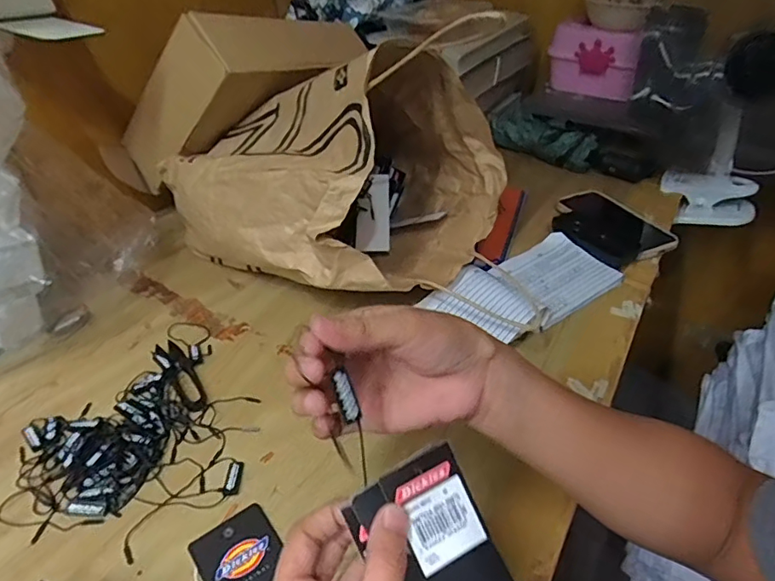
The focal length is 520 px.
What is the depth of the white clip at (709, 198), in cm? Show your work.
Edge pixels: (660, 184), (758, 191)
True size ≈ 15.0 cm
Size in pixels = √((758 − 660)² + (191 − 184)²) = 98 px
Distance from the camera = focal length × true size / size in pixels = 520 × 15.0 / 98 = 79.6 cm
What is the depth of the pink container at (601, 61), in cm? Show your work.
Edge pixels: (547, 52), (637, 65)
True size ≈ 15.4 cm
Size in pixels = √((637 − 547)² + (65 − 52)²) = 91 px
Distance from the camera = focal length × true size / size in pixels = 520 × 15.4 / 91 = 88.0 cm
